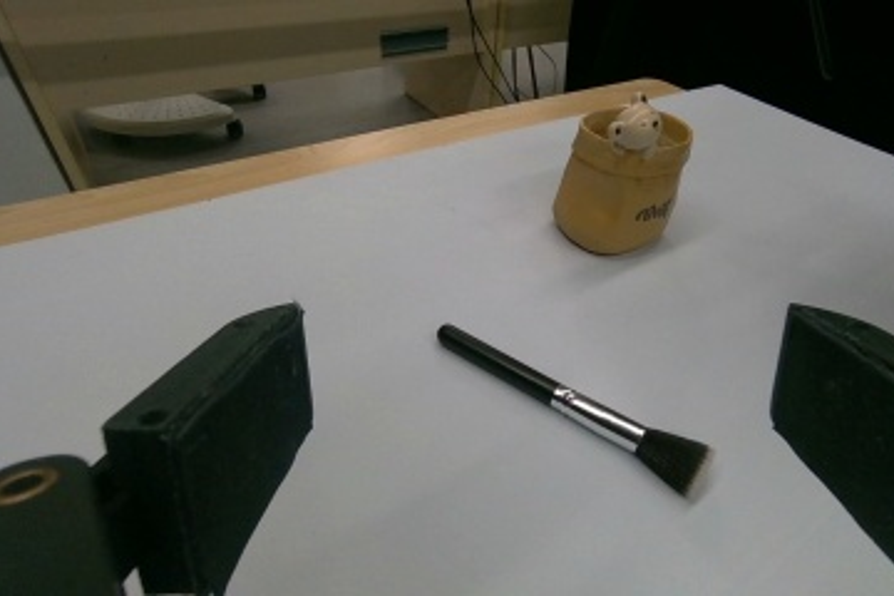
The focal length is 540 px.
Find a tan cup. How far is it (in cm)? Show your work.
Location: (617, 192)
Edges: (569, 164), (676, 198)
Size in pixels = √((676 − 569)² + (198 − 164)²) = 112 px
Actual size ≈ 7.5 cm
Depth = focal length × actual size / size in pixels = 540 × 7.5 / 112 = 36.2 cm
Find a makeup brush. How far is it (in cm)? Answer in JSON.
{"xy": [671, 453], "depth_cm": 23.8}
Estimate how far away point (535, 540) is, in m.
0.218
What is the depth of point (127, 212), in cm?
40.9
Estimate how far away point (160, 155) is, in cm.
170.2
